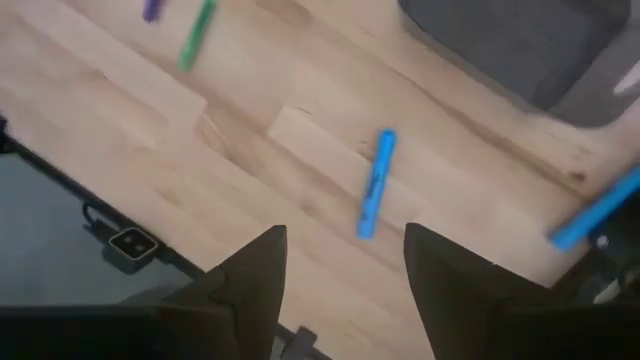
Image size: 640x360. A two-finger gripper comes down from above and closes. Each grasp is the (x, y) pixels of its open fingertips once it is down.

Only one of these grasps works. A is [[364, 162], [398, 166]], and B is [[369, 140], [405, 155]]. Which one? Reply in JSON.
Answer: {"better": "A", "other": "off_balance"}

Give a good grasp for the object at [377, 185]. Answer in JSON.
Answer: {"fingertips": [[352, 168], [406, 184]]}

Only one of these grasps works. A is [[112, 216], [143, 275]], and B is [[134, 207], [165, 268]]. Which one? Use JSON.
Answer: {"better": "A", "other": "slips"}

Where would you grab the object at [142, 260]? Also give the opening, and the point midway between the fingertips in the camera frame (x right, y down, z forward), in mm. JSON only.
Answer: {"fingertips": [[128, 215], [146, 280]], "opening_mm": 88, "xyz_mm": [-226, 84, 407]}

